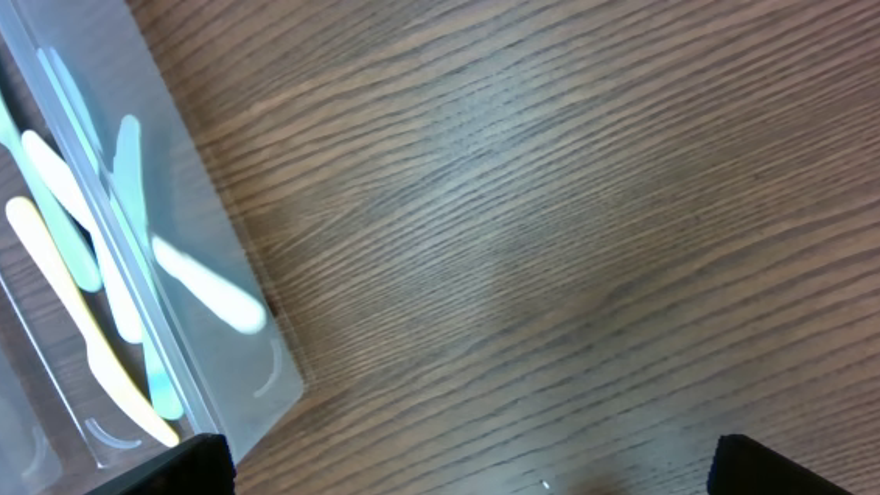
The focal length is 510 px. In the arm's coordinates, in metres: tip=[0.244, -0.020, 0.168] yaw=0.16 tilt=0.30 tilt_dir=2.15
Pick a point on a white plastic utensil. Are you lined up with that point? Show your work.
White plastic utensil: at (20, 210)
Spot straight below the gripper: (507, 291)
Error right in the picture ~ -0.289 m
Error up in the picture ~ 0.042 m
Picture right, in the arm's axes = (cos(yaw), sin(yaw)) = (cos(0.16), sin(0.16)) = (0.987, 0.159)
Picture up, in the arm's axes = (-sin(yaw), cos(yaw)) = (-0.159, 0.987)
Move = error right * picture right + error up * picture up = -0.289 * (0.987, 0.159) + 0.042 * (-0.159, 0.987) = (-0.292, -0.004) m
Target = tip + move = (0.244, -0.020) + (-0.292, -0.004) = (-0.048, -0.024) m
Distance to move = sqrt((-0.292)**2 + (-0.004)**2) = 0.292 m
Lined up (within 0.02 m)? 0.292 >= 0.02, so no
